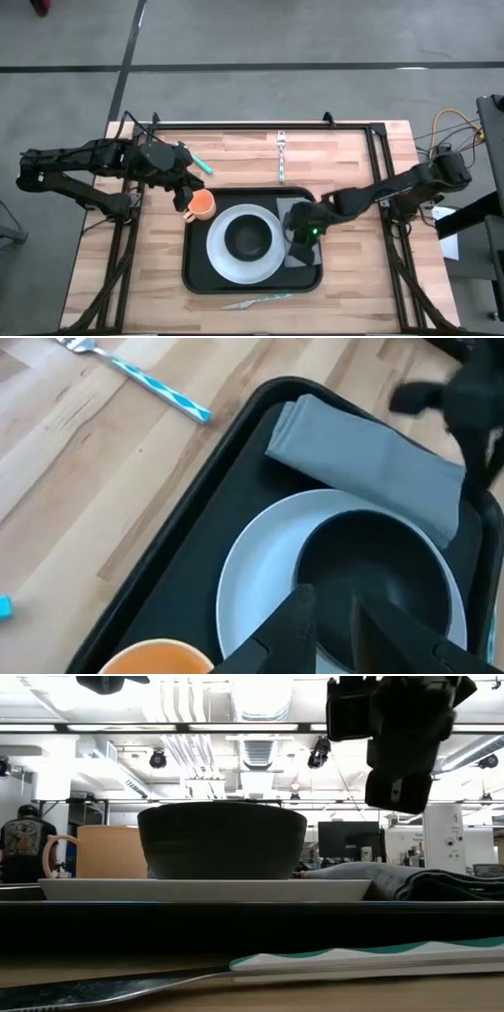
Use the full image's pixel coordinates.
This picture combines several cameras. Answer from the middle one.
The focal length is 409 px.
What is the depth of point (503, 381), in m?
0.29
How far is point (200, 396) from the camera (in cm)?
47.2
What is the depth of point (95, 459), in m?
0.41
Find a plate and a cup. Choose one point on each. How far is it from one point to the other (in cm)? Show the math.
Plate: pixel (257, 572), depth ≈ 40.9 cm
Cup: pixel (150, 664), depth ≈ 28.0 cm
Offset across the image ≈ 7.9 cm
Depth offset = 40.9 - 28.0 = 12.9 cm
Total distance = sqrt(offset across the image^2 + depth offset^2) = sqrt(7.9^2 + 12.9^2) = 15.1 cm
